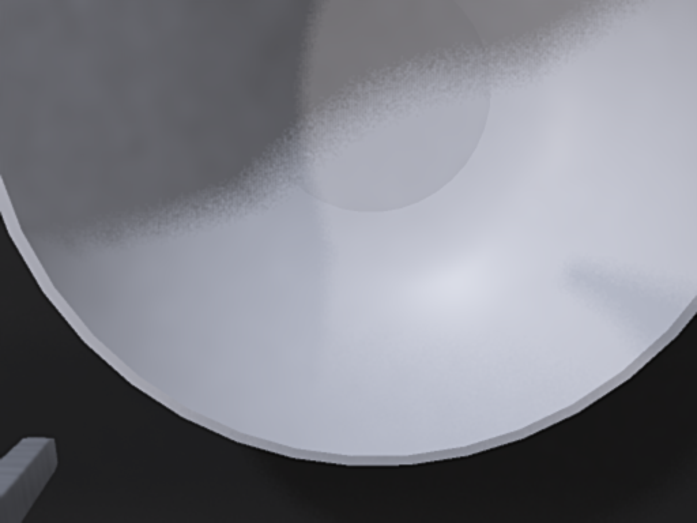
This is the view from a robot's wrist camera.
How far off is the bowl @ <358, 207> from whoever took this picture (centimetres)?

about 20.5 cm

How far off is pixel <321, 245> from whoever took this picture (centimetres)?

about 20.6 cm

How far off is pixel <366, 153> from whoever took this picture (centimetres)?

about 19.9 cm

How far off is pixel <85, 108> from whoever took this picture (centimetres)?

about 16.5 cm

How far off is pixel <46, 40> from whoever took this picture (centimetres)?

about 15.0 cm

How far off is pixel <410, 496> from whoever took this picture (centimetres)?

about 25.0 cm

What's the camera depth reading for pixel <176, 19> (centimetres)?

about 17.5 cm

Can you tell how far pixel <636, 72> is from the camera (centimetres)?

about 17.1 cm

